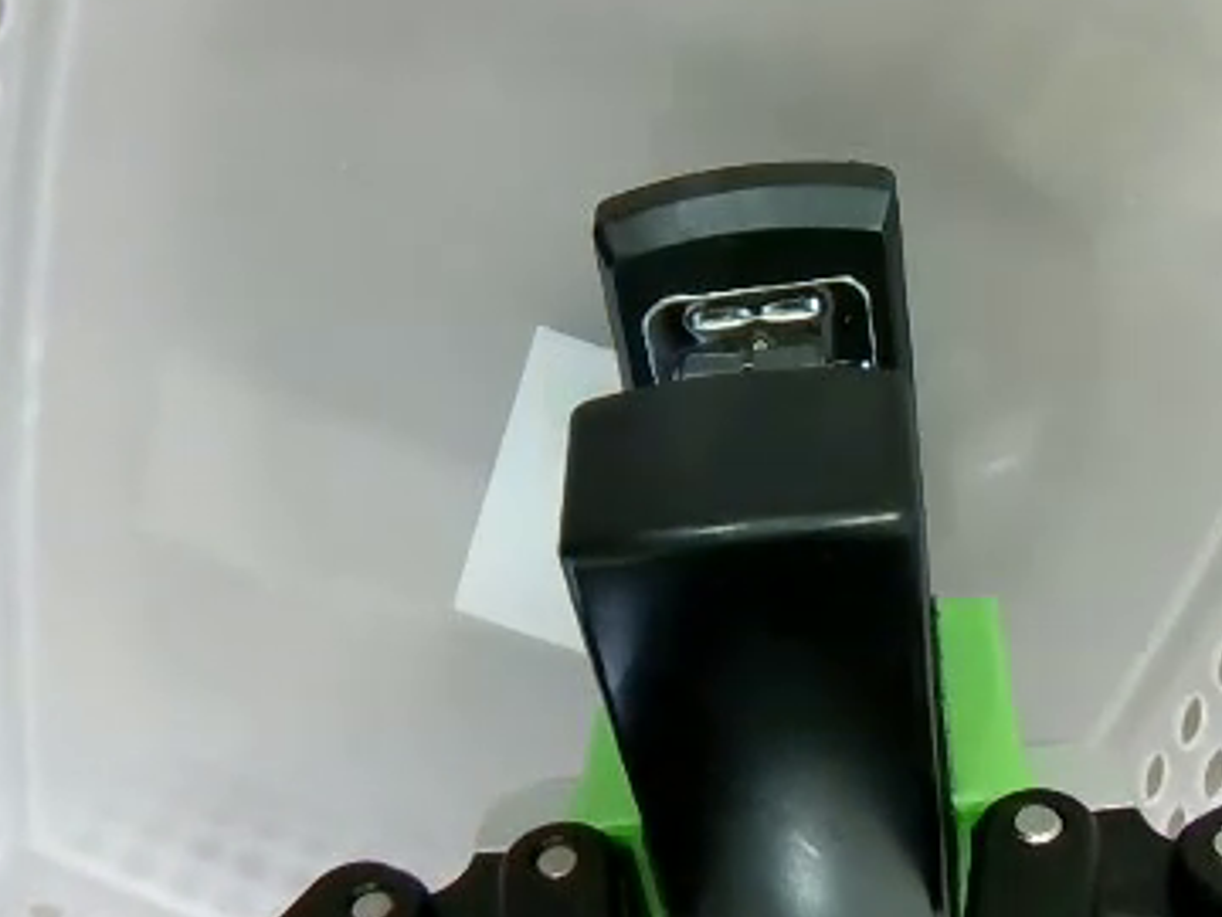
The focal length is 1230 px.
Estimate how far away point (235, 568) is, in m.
0.18
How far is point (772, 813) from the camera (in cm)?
10.5
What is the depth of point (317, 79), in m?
0.15
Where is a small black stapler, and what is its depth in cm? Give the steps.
Pixel: (768, 704)
Edges: (585, 638), (930, 606)
Size in the image = sqrt((930 - 585)^2 + (638 - 606)^2) = 346 px
Actual size: about 2.7 cm
Distance from the camera = focal length * actual size / size in the image = 1230 * 2.7 / 346 = 9.6 cm
